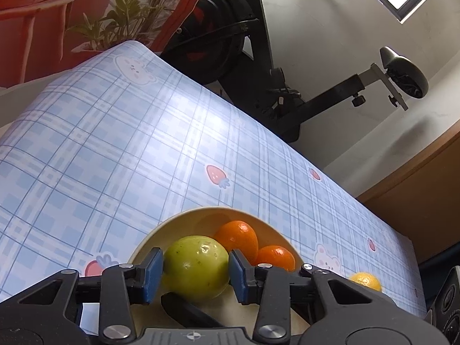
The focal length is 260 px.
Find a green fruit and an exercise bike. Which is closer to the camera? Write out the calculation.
Green fruit: at (194, 267), depth ≈ 13.9 cm
Exercise bike: at (204, 49), depth ≈ 94.6 cm
Comparison: 13.9 < 94.6
Closer to the camera: green fruit
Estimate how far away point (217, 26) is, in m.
0.86
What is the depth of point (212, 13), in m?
0.84
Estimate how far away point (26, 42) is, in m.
0.43
